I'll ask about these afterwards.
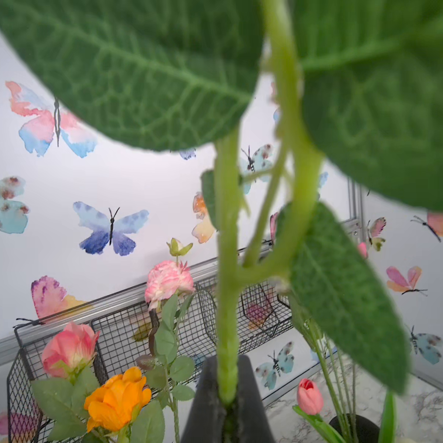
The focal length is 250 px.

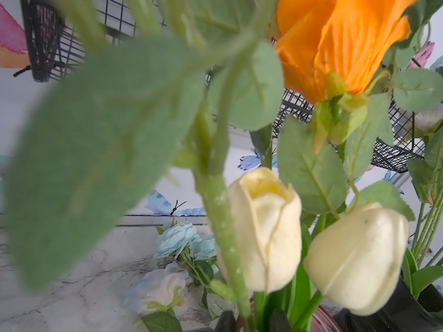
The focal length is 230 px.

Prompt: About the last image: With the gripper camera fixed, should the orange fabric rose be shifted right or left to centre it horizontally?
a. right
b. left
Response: b.

